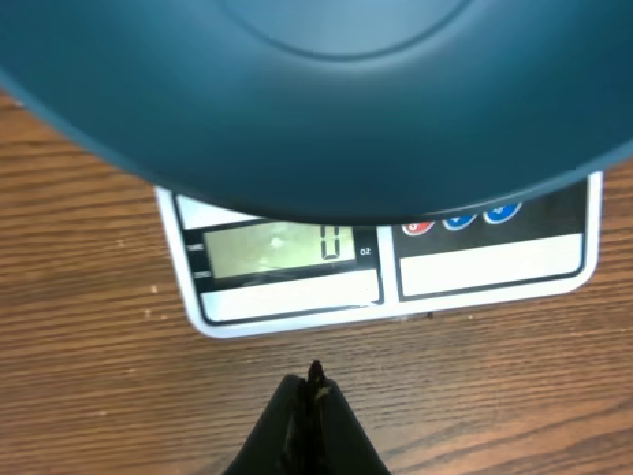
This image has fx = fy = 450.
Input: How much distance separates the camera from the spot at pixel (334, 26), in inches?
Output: approximately 5 inches
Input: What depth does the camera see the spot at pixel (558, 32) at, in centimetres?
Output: approximately 11 centimetres
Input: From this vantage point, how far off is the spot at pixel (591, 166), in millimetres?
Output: approximately 70 millimetres
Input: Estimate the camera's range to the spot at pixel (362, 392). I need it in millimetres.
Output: approximately 188 millimetres
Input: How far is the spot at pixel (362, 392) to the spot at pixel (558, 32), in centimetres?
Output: approximately 15 centimetres
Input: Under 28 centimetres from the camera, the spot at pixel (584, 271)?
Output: yes
